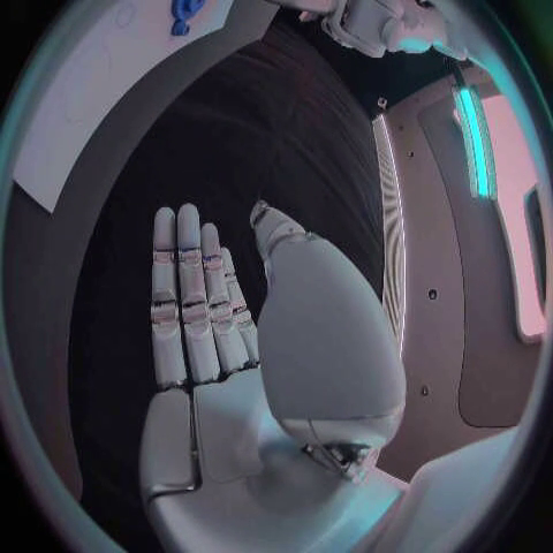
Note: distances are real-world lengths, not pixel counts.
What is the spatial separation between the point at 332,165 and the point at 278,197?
0.53 meters

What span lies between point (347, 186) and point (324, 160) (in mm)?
241

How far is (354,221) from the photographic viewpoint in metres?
0.96

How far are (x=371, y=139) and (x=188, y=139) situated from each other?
203.6cm

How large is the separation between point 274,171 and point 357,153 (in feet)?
3.33

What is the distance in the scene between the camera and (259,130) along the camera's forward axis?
621 mm

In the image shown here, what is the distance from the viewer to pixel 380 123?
1547 millimetres

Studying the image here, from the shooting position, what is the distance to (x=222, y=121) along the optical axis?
0.53 meters

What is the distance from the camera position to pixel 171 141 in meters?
0.42

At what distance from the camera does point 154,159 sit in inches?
15.41

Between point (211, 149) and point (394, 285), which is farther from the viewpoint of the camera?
point (394, 285)

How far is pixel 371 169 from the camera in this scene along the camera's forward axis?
4.043 ft

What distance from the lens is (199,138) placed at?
1.571ft

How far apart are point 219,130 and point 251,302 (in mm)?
583

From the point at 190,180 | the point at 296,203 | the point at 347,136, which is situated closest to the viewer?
the point at 190,180

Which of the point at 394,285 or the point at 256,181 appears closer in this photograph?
the point at 256,181

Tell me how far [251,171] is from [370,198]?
1091 millimetres

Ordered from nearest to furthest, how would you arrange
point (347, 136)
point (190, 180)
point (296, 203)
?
point (190, 180), point (296, 203), point (347, 136)

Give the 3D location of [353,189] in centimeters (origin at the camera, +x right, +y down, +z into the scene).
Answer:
(59.3, -51.8, 98.8)

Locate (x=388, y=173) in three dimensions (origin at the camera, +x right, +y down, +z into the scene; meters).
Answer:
(1.320, -0.946, 1.326)

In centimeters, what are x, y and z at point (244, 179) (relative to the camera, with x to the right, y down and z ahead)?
(-11.0, -31.8, 57.8)

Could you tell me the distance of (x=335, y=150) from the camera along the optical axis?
927 millimetres

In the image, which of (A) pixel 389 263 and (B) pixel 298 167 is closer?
(B) pixel 298 167
